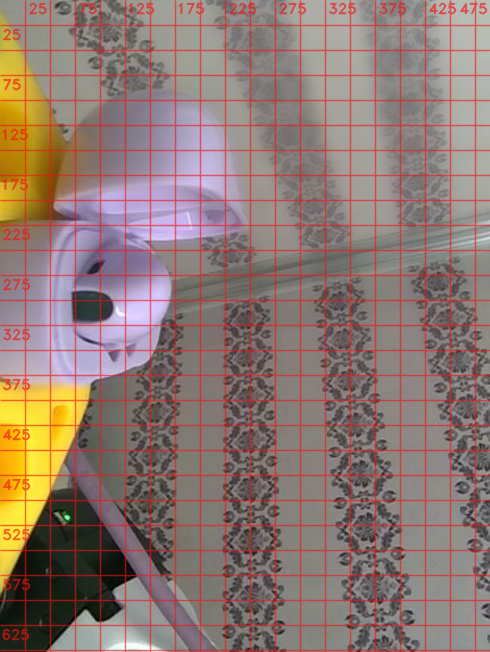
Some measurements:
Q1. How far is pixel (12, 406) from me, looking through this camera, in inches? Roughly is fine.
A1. 3 in.

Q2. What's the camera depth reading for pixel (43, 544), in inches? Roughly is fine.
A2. 9 in.

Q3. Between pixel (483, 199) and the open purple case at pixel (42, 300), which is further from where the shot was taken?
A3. Pixel (483, 199).

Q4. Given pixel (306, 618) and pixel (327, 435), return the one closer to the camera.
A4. Pixel (306, 618).

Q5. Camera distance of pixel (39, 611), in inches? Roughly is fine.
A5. 9 in.

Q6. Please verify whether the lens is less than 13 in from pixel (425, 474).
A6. No.

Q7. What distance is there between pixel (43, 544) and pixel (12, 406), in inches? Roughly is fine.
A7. 7 in.

